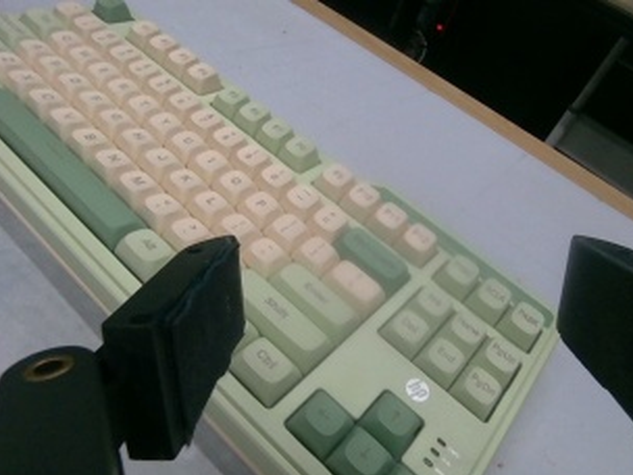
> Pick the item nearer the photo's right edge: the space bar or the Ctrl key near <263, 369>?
The Ctrl key.
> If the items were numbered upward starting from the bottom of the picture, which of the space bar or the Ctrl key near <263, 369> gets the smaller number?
The Ctrl key.
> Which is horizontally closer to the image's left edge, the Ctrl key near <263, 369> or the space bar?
The space bar.
